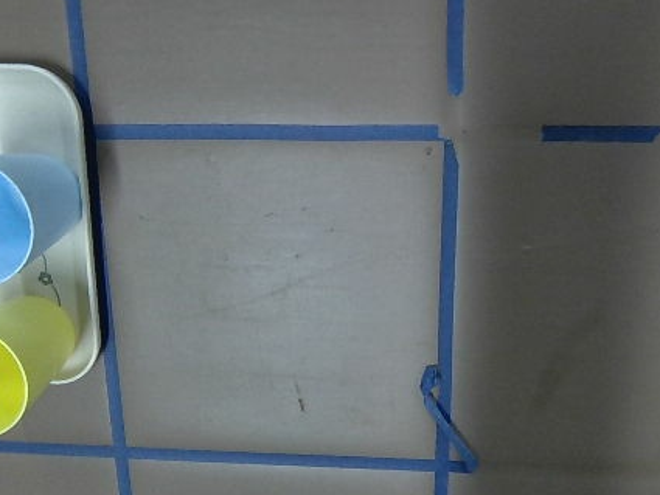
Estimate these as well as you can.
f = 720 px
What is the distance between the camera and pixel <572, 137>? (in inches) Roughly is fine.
Around 17 inches.
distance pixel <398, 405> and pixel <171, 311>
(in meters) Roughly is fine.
Around 0.17 meters.
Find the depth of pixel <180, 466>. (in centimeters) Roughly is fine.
Around 55 centimeters.
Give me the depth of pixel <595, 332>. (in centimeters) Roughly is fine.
Around 47 centimeters.
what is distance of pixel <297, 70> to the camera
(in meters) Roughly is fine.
Around 0.45 meters.
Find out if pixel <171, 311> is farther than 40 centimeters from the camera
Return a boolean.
True
